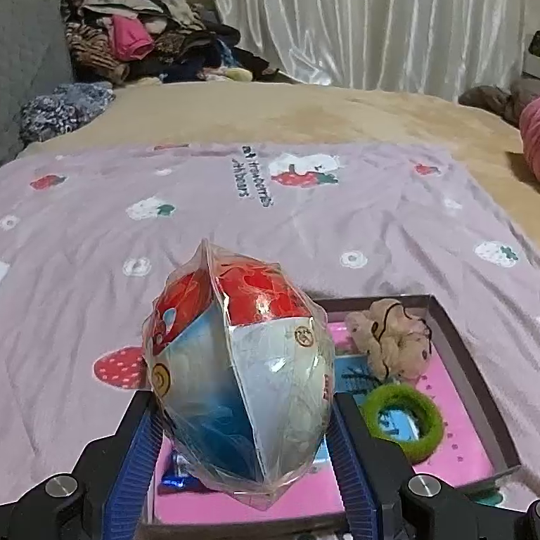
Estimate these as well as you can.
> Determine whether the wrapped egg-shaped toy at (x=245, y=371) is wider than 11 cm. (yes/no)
No
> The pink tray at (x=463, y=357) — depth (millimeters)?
It's about 398 mm away.
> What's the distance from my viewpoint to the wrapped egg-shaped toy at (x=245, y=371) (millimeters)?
97 mm from the camera.
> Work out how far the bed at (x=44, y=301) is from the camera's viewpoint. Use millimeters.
About 475 mm.
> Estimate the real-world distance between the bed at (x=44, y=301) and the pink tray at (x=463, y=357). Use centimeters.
The distance is about 46.7 cm.
